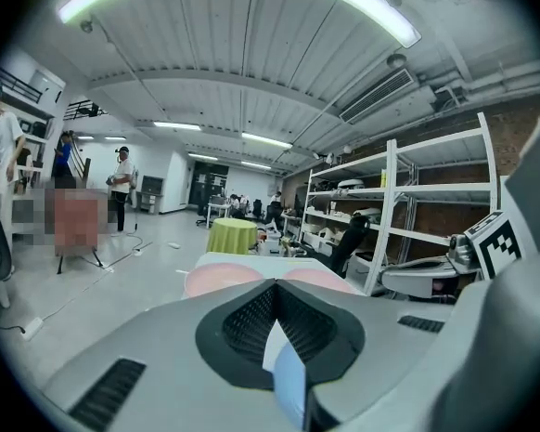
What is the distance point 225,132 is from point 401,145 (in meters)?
4.036

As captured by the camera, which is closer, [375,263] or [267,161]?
[375,263]

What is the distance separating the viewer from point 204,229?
3859 mm

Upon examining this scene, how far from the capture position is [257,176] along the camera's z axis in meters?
6.142

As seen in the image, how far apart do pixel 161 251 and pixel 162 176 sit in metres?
3.658

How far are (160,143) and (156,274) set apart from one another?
194.88 inches

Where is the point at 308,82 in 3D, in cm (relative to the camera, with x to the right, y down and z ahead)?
(53.4, -192.4, 147.5)

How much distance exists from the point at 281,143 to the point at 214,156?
333.2 centimetres

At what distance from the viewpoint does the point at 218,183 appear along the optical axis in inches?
224.39

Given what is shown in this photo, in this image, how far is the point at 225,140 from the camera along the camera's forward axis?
418.8 centimetres

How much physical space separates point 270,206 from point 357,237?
3161mm

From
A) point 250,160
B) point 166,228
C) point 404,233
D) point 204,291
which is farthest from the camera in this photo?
point 250,160

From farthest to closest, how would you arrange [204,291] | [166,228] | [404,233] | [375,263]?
[166,228] > [375,263] > [404,233] > [204,291]

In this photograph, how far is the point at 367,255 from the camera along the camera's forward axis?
4.834 feet

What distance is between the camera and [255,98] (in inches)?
81.40

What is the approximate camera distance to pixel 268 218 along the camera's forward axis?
14.350 ft

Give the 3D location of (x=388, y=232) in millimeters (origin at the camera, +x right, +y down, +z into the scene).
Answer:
(1204, 190, 1165)

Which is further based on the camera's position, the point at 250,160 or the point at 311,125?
the point at 250,160

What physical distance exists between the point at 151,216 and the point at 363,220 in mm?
5597

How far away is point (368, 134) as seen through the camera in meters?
1.911

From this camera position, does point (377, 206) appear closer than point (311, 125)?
Yes

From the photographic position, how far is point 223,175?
5.695 m

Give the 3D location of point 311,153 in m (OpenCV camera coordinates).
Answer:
(1.278, -1.936, 3.998)
